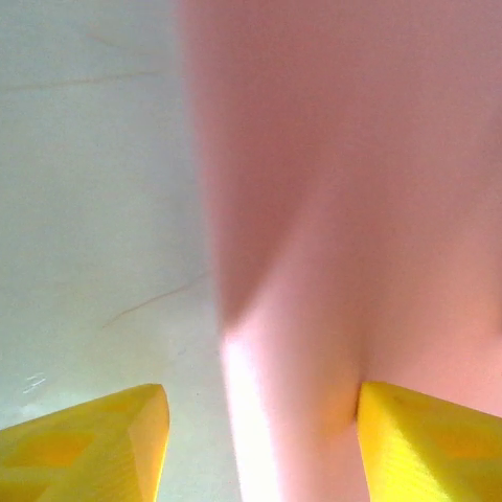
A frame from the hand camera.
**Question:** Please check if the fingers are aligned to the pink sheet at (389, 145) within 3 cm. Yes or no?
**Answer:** no

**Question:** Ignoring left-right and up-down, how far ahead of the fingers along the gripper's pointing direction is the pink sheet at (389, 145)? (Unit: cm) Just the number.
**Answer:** 1.8

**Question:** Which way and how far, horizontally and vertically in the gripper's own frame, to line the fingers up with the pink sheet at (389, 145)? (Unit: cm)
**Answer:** right 2.7; up 5.4

